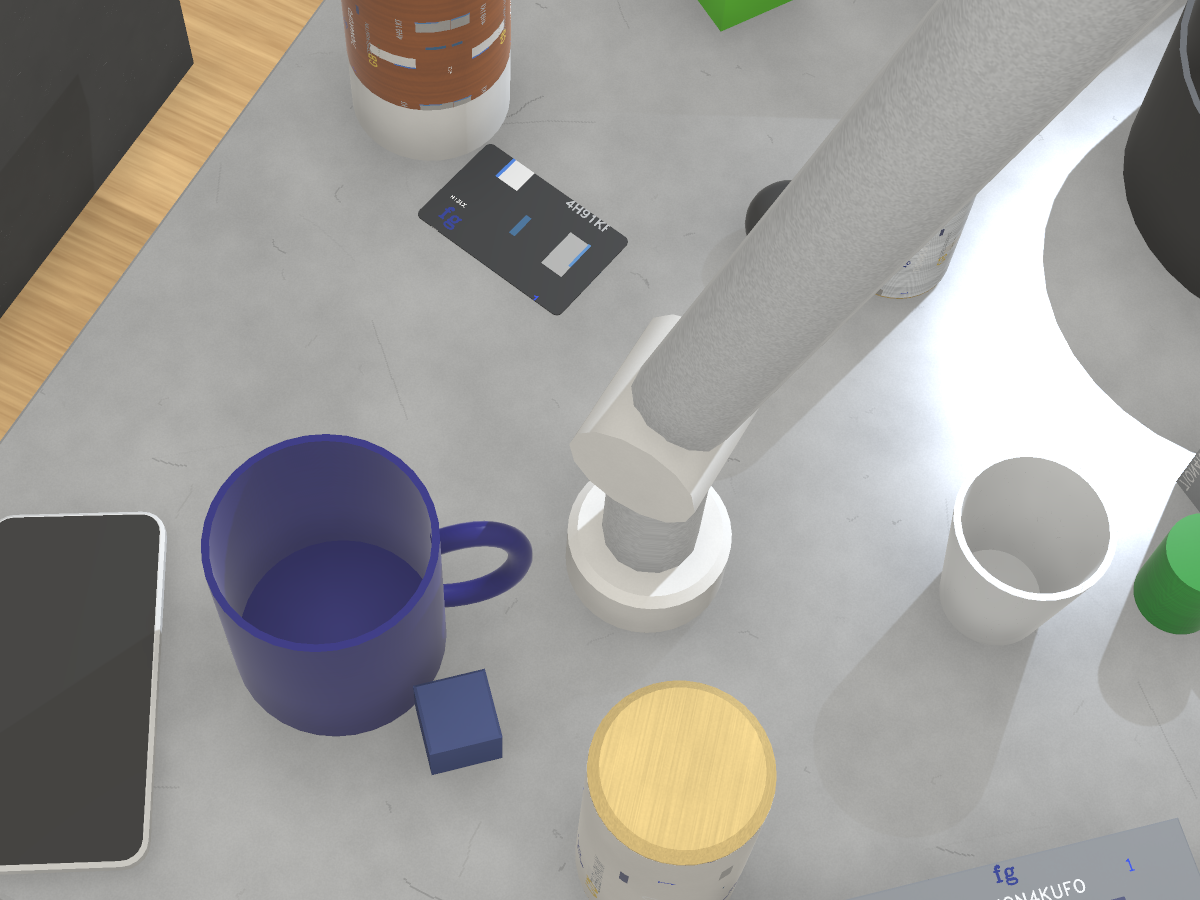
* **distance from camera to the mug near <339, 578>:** 820 millimeters
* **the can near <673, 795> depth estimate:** 664 millimeters
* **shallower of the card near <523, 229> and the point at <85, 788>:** the point at <85, 788>
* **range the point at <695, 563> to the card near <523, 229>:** 199 millimeters
